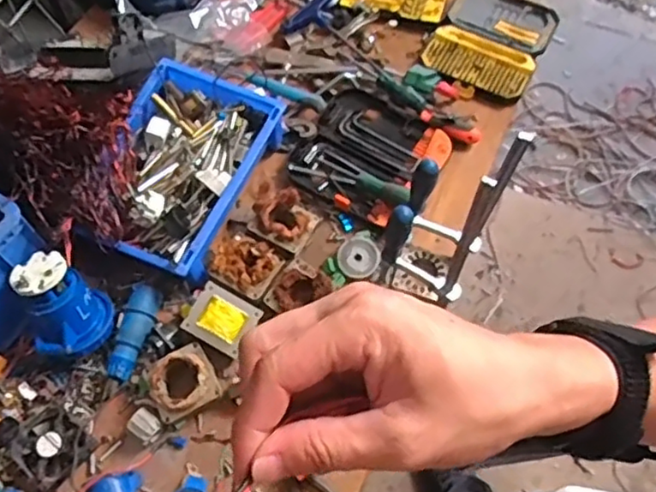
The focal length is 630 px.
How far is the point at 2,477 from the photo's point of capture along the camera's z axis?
2.619 feet

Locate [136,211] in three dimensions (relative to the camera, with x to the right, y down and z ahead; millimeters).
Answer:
(-263, -48, 871)

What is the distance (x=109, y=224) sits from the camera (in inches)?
33.76

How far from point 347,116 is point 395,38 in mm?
213

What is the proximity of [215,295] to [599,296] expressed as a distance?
124.9cm

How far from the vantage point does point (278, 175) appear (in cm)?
101.6

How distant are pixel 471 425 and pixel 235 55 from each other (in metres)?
0.997

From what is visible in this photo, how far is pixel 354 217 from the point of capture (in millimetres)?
969

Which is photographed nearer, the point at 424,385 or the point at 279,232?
the point at 424,385

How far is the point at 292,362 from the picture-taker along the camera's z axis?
9.15 inches

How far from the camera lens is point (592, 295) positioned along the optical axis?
1715 mm

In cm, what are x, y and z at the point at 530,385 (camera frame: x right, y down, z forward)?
(8.0, 5.5, 25.1)

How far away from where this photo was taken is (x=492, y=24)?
1162mm

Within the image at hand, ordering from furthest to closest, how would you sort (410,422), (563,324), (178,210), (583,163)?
(583,163)
(178,210)
(563,324)
(410,422)

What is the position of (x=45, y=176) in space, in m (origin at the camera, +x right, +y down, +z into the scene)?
(-0.368, -0.091, 0.826)

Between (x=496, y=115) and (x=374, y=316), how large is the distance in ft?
3.056

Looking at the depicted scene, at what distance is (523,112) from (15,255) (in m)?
1.649

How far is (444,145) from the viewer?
1020mm

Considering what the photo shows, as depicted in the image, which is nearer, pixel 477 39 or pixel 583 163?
pixel 477 39

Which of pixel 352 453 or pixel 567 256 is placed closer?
pixel 352 453

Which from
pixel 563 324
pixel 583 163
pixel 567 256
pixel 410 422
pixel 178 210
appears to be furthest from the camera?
pixel 583 163

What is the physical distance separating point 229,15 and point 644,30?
6.010ft

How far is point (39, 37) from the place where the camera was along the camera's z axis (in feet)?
5.256
